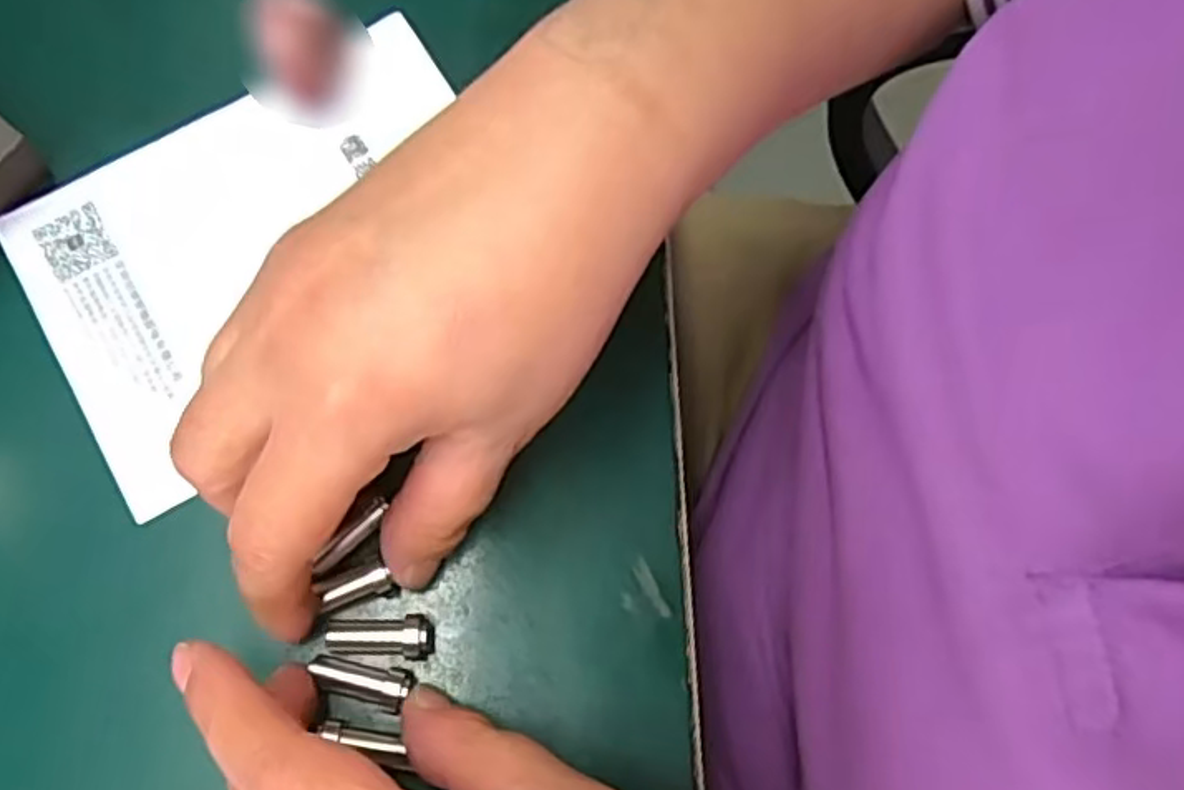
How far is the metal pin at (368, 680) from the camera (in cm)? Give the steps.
Edges: (307, 664), (409, 693)
True size ≈ 2.7 cm
Size in pixels = √((409 - 307)² + (693 - 664)²) = 106 px
Focal length ≈ 940 px
Distance from the camera = focal length · true size / size in pixels = 940 · 2.7 / 106 = 23.9 cm
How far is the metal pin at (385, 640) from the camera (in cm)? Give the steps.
Edges: (320, 637), (435, 637)
True size ≈ 3.0 cm
Size in pixels = 435 - 320 = 115 px
Distance from the camera = focal length · true size / size in pixels = 940 · 3.0 / 115 = 24.5 cm
